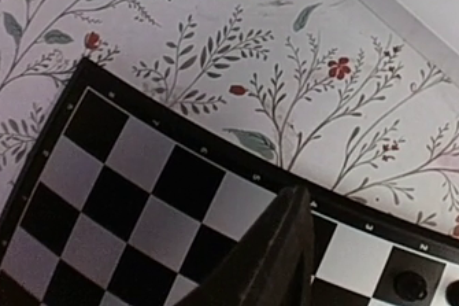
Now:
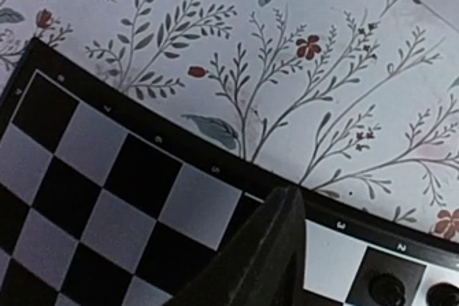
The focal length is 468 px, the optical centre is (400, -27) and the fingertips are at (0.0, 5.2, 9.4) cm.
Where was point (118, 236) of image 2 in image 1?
[164, 238]
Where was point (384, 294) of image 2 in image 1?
[408, 289]
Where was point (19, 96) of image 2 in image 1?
[71, 111]
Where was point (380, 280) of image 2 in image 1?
[404, 277]
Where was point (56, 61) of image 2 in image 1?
[106, 79]
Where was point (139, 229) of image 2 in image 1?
[184, 232]
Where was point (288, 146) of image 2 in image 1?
[321, 156]
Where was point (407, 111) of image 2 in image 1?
[428, 126]
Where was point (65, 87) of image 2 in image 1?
[115, 102]
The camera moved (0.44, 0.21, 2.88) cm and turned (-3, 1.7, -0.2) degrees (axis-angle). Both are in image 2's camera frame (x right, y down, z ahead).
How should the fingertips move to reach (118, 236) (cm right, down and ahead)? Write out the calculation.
Same point in image 1: (164, 238)
Lens distortion: too large to triangulate
Estimated depth ~ 16.9 cm
Right of the camera ~ -13.3 cm
Down from the camera ~ 12.4 cm
Offset = (right, down, depth) - fingertips = (-13.3, 12.4, 16.9) - (0.0, 5.2, 9.4) = (-13.3, 7.2, 7.5) cm
Between the fingers? no
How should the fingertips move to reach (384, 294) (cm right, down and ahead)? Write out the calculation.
Same point in image 1: (408, 289)
Lens distortion: noticeable, but triangulation still works here
Without the rotation = (408, 289) rotated by (3, -1.7, 0.2) degrees = (393, 255)
Parallax in y = 255 - 294 = -39 px
Pixels from centre = 255 - (-27) = 282 px
Depth = (focal length * move down - pixels from centre * move ahead) / parallax = (468 * 0.21 - 282 * 2.88) / (-39) = (98.28 - 812.16) / (-39) = -713.88 / (-39) = 18.3 cm
Right of the camera ~ -0.7 cm
Down from the camera ~ 15.0 cm
Offset = (right, down, depth) - fingertips = (-0.7, 15.0, 18.3) - (0.0, 5.2, 9.4) = (-0.7, 9.8, 8.9) cm
Between the fingers? no
